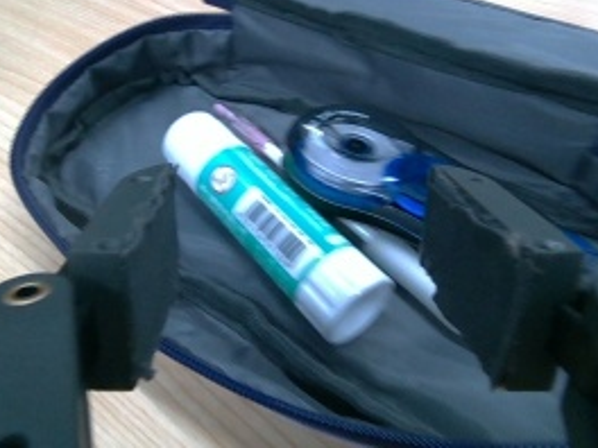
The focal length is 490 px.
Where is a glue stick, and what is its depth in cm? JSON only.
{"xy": [338, 288], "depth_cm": 13.4}
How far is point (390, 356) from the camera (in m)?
0.144
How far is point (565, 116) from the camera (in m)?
0.150
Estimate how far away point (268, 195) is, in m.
0.156
